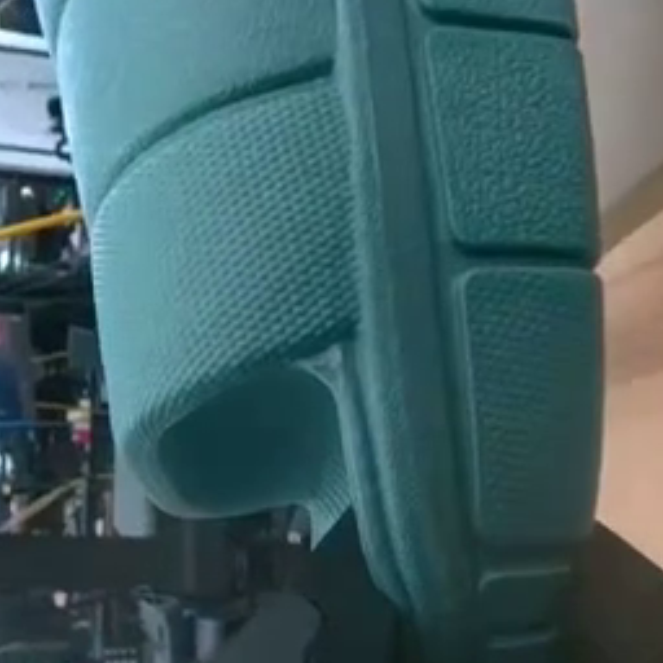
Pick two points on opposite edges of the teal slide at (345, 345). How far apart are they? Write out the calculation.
Actual size ≈ 4.9 cm
Edge pixels: (108, 372), (599, 317)
Apparent size = √((599 - 108)² + (372 - 317)²) = 494 px
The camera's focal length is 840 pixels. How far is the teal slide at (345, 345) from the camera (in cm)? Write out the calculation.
Distance = focal length · actual size / apparent size = 840 · 4.9 / 494 = 8.3 cm
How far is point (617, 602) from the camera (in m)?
0.071
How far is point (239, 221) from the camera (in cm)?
7.6
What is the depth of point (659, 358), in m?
0.382
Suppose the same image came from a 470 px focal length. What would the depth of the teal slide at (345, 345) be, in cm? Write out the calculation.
Distance = focal length · actual size / apparent size = 470 · 4.9 / 494 = 4.7 cm
